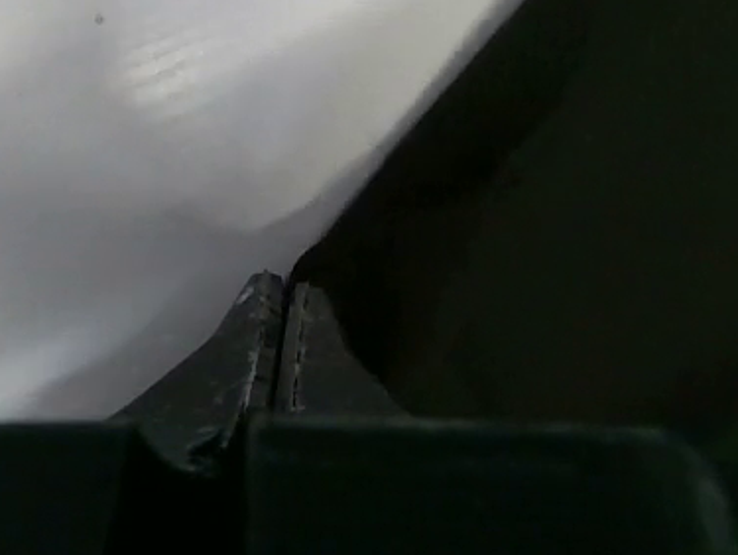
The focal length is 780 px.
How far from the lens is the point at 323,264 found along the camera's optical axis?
18.4 cm

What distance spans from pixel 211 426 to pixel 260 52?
0.354 ft

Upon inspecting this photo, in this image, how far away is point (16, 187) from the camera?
0.508 ft

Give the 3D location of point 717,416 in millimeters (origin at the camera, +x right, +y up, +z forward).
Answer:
(101, -40, 234)

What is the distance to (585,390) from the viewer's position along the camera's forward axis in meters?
0.22

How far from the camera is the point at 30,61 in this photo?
0.490 ft

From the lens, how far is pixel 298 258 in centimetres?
18.3

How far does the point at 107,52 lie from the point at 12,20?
0.75 inches

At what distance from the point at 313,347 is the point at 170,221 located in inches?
2.94

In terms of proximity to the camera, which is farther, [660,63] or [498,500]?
[660,63]

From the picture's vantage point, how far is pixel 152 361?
0.18 m

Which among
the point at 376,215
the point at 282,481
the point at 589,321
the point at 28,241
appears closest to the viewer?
the point at 282,481

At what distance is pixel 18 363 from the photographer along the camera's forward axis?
16.5cm

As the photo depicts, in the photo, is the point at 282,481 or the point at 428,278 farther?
the point at 428,278

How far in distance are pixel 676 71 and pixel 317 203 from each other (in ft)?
0.33

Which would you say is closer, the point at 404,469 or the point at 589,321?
the point at 404,469

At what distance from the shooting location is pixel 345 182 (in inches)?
7.15

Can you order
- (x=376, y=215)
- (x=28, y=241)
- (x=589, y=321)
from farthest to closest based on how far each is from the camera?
1. (x=589, y=321)
2. (x=376, y=215)
3. (x=28, y=241)

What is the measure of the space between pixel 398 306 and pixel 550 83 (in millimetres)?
67

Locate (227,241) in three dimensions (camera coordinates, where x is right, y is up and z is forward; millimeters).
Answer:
(-32, 8, 175)

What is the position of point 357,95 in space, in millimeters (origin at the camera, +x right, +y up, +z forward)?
(-3, 42, 177)

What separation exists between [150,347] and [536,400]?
0.336 feet

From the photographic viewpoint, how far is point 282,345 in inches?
4.37
